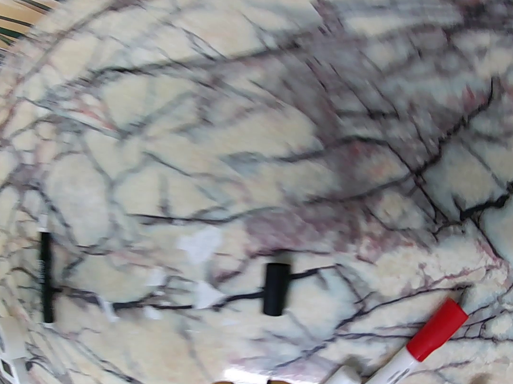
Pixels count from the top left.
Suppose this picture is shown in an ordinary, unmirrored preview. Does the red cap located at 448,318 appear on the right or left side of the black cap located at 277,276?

right

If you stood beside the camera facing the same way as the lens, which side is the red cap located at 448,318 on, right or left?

right

